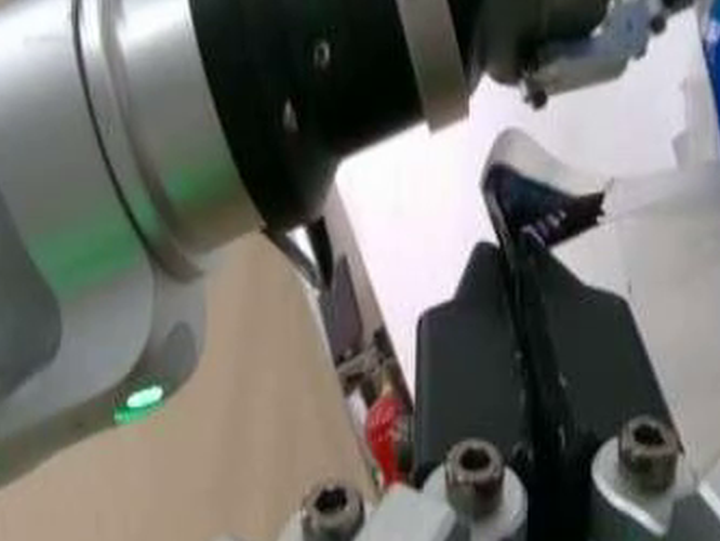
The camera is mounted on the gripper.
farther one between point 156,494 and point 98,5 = point 156,494
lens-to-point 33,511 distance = 2.017 m
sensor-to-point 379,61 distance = 0.184 m
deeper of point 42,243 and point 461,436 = point 42,243
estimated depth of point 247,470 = 2.167 m
